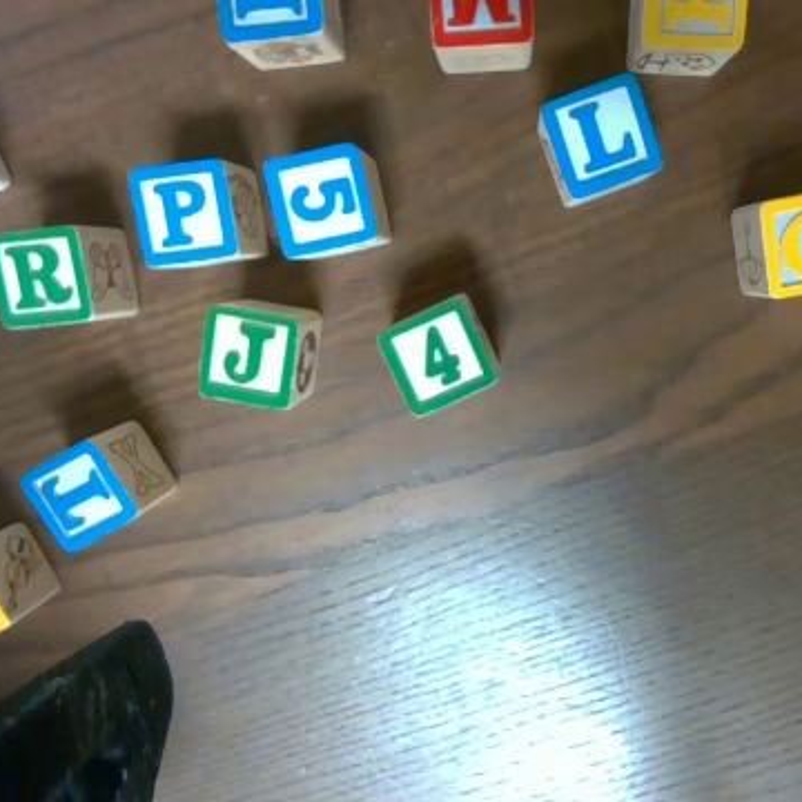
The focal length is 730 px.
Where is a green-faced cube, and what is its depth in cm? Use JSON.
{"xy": [61, 268], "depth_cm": 22.4}
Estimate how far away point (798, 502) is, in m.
0.270
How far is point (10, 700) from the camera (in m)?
0.074
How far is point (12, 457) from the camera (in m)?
0.266
